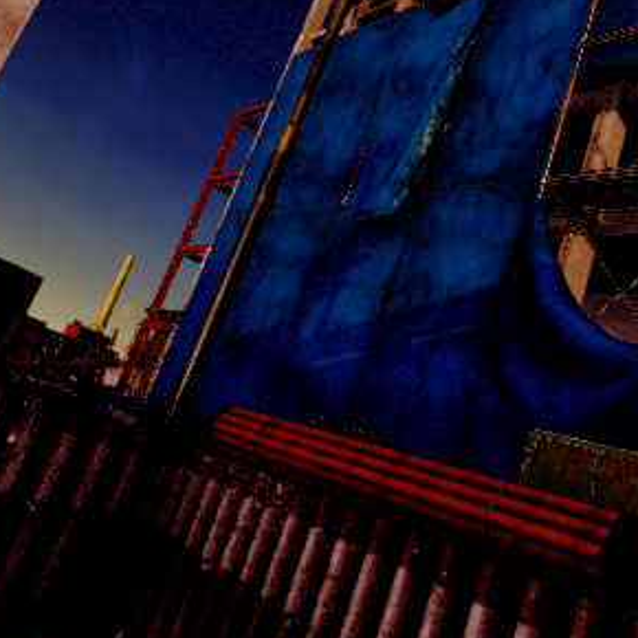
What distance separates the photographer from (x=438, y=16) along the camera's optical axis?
2239cm

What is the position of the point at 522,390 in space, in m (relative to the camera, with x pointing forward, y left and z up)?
(13.94, -4.19, -1.43)

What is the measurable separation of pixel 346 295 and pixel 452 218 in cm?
405

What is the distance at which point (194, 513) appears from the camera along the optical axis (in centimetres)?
1051

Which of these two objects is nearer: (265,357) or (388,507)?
(388,507)

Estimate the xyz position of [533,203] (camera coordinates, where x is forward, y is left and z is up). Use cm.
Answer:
(1585, -510, 274)

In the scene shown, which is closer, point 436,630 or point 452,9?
point 436,630

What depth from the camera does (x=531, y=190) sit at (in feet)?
52.8

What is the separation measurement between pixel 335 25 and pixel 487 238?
6284 millimetres

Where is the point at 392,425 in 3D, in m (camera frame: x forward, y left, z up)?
(16.83, -1.86, -2.49)

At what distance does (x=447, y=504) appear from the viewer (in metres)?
6.97

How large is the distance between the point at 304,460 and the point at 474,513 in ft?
9.46

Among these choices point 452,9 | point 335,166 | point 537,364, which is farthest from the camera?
point 335,166

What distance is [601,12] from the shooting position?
16935 millimetres

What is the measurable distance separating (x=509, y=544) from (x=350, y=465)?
2418mm

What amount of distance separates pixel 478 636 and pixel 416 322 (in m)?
11.9

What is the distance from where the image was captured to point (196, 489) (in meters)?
10.6

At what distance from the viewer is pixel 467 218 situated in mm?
17517

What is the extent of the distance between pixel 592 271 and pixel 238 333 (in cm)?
1180

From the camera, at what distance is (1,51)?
1247 inches

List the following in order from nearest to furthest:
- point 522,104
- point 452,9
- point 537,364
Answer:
point 537,364 → point 522,104 → point 452,9

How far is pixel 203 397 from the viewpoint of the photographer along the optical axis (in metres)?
24.6

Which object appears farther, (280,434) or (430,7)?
(430,7)
